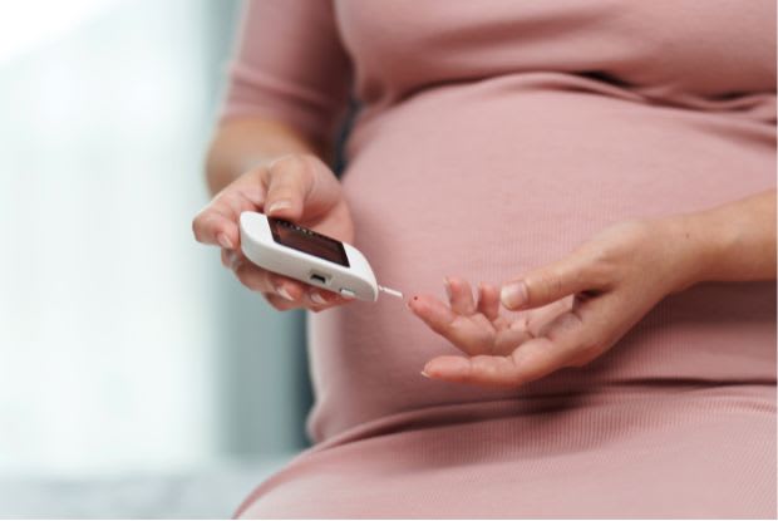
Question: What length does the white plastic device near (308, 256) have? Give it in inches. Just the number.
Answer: 4.1

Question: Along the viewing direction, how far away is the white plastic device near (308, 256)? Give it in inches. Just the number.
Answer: 37.2

